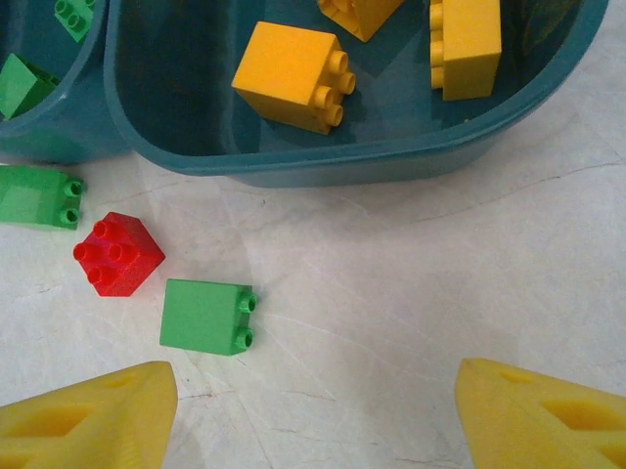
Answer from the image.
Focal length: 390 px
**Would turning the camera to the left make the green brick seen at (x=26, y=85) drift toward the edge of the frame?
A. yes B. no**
B

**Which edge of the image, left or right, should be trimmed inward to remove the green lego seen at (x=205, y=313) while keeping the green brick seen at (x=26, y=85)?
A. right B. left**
A

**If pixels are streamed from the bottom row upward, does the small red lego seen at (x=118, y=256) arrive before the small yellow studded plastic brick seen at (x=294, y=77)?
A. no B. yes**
B

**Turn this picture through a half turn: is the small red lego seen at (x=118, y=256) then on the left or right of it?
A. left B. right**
B

